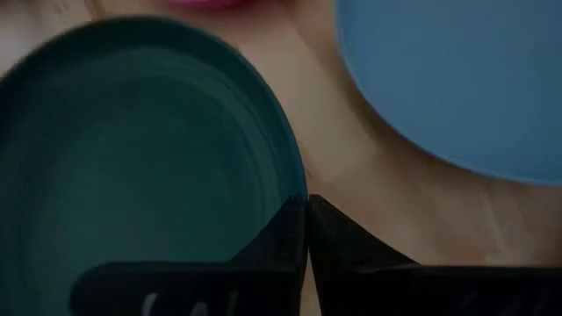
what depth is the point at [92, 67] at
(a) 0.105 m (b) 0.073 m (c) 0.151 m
c
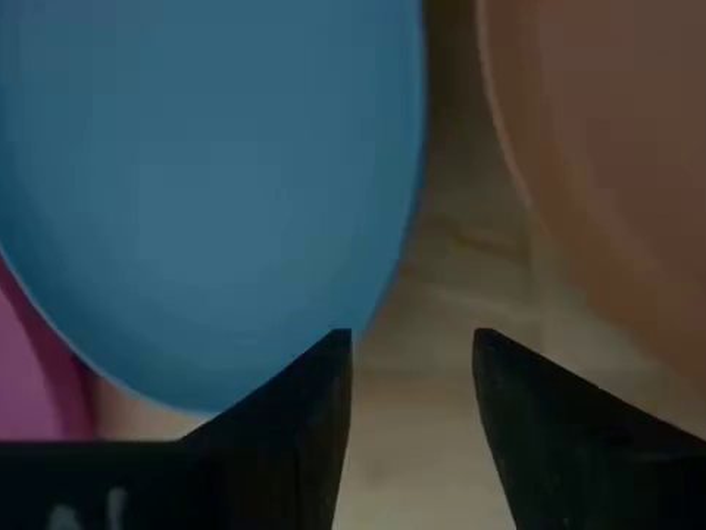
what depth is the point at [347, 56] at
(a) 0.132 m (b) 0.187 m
a
